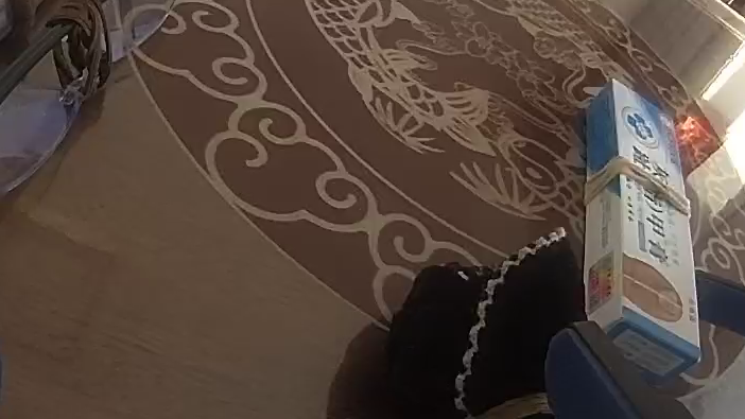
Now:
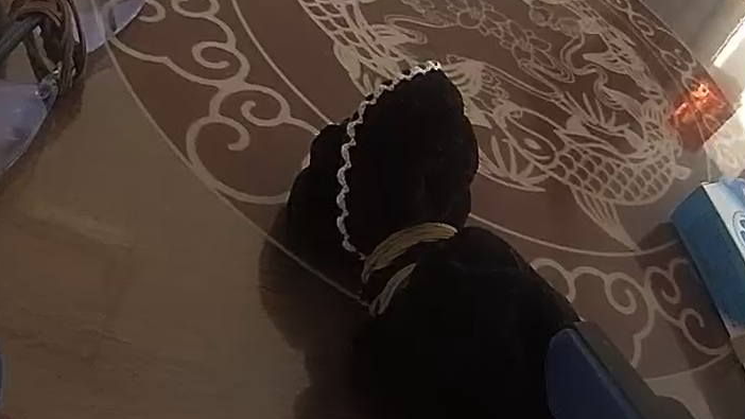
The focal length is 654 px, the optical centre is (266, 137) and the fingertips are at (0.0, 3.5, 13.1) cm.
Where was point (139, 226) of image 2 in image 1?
[159, 236]
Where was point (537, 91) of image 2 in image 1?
[539, 122]
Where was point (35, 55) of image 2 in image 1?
[61, 61]
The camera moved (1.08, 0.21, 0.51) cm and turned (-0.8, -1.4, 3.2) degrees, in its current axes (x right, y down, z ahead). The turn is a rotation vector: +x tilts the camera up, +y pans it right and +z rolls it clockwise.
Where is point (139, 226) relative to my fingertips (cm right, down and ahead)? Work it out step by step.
Match in image 1: (159, 236)
Lens distortion: small
Corrected for the turn = (159, 236) rotated by (0.8, 1.4, -3.2) degrees = (181, 232)
Disparity in x = 181 - 139 = 42 px
Pixels from centre = 181 - 266 = -85 px
Depth = (focal length * move right - pixels from centre * move ahead) / disparity = (654 * 1.08 - (-85) * 0.51) / 42 = (706.32 - (-43.35)) / 42 = 749.67 / 42 = 17.8 cm
Right of the camera = (x - centre x) * depth / focal length = (139 - 266) * 17.8 / 654 = -3.5 cm
Down from the camera = (y - centre y) * depth / focal length = (226 - 137) * 17.8 / 654 = 2.4 cm
Offset = (right, down, depth) - fingertips = (-3.5, 2.4, 17.8) - (0.0, 3.5, 13.1) = (-3.5, -1.1, 4.7) cm
If I closed now, would that point be between the fingertips? no
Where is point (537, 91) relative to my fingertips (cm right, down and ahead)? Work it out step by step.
Match in image 1: (539, 122)
Lens distortion: large, but it mostly cancels out here
Corrected for the turn = (539, 122) rotated by (0.8, 1.4, -3.2) degrees = (557, 97)
Disparity in x = 557 - 537 = 20 px
Pixels from centre = 557 - 266 = 291 px
Depth = (focal length * move right - pixels from centre * move ahead) / disparity = (654 * 1.08 - 291 * 0.51) / 20 = (706.32 - 148.41) / 20 = 557.91 / 20 = 27.9 cm
Right of the camera ≈ 12.4 cm
Down from the camera ≈ -2.1 cm
Offset = (right, down, depth) - fingertips = (12.4, -2.1, 27.9) - (0.0, 3.5, 13.1) = (12.4, -5.6, 14.8) cm
If I closed now, would that point be between the fingertips? no
